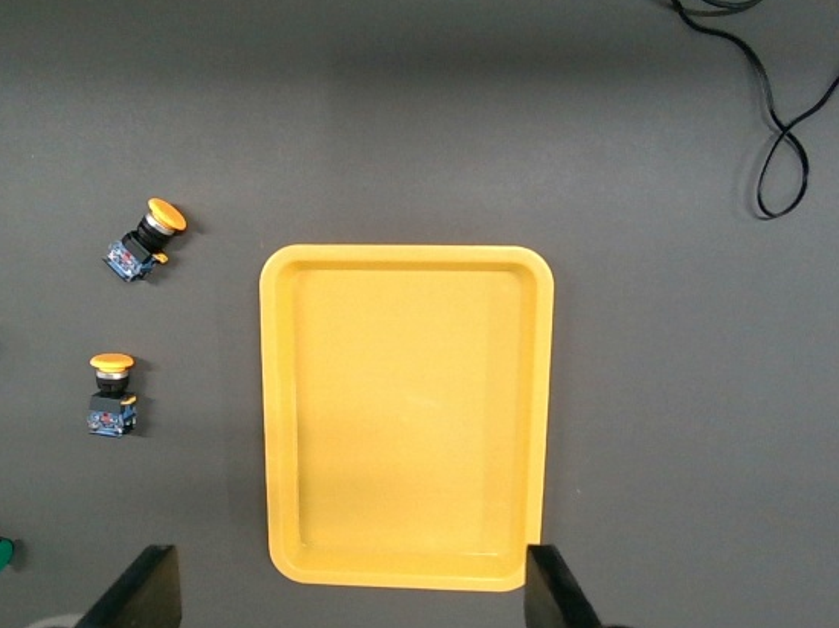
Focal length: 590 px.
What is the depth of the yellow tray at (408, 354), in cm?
58.1
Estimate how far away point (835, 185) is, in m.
0.52
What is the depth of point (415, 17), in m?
0.52
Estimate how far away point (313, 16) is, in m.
0.53
